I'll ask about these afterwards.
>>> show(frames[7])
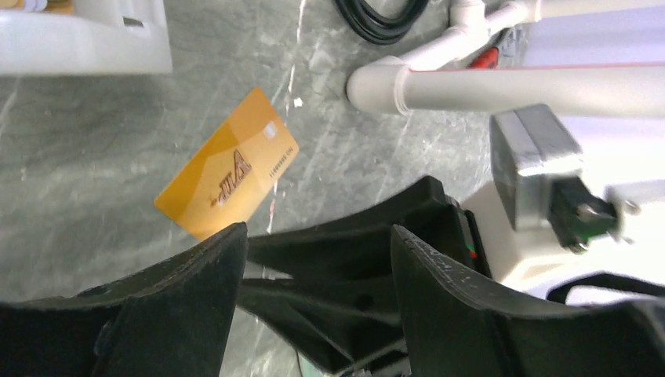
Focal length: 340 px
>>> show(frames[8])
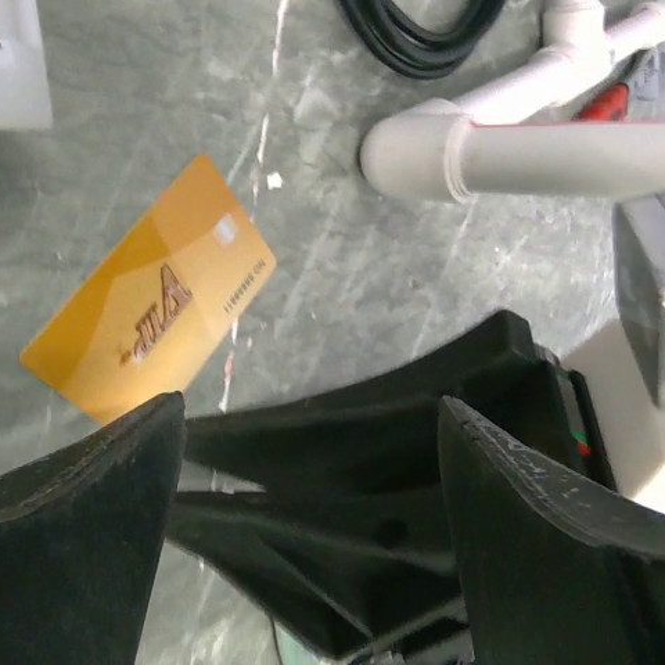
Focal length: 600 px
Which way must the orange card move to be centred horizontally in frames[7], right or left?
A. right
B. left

A. right

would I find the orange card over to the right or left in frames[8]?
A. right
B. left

B. left

